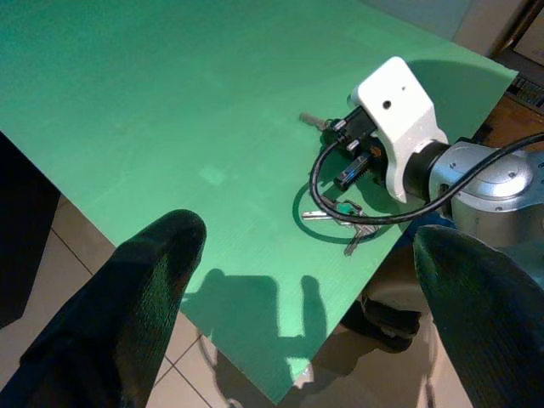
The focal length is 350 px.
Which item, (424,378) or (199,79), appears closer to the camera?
(199,79)

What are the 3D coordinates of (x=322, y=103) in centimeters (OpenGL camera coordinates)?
(4.9, 11.0, -37.5)

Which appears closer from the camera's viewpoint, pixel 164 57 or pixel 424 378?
pixel 164 57

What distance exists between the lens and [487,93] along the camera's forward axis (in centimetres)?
39.8

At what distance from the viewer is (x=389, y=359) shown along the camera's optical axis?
76.8 cm

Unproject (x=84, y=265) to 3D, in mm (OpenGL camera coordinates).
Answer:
(-468, -148, -839)

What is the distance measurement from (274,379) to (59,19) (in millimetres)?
484

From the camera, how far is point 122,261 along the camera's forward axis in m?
0.07

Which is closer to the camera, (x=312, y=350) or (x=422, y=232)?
(x=422, y=232)

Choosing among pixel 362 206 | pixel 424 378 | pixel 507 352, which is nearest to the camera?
pixel 507 352

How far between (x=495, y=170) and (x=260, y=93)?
246 mm

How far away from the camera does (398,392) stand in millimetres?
742

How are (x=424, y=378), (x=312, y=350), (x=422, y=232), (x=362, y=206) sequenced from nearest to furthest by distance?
(x=422, y=232)
(x=312, y=350)
(x=362, y=206)
(x=424, y=378)

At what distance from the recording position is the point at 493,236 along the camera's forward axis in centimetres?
22.9

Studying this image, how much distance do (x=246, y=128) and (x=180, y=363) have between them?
606 millimetres

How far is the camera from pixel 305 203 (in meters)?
0.31

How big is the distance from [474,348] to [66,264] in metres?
0.95

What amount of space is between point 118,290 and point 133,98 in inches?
13.88

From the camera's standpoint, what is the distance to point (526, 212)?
0.690ft

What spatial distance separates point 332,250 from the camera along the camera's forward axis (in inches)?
11.52

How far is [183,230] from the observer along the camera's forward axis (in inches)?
3.52

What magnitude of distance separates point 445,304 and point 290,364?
0.19 m

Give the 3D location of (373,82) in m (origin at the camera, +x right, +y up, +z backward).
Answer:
(0.064, 0.080, -0.228)
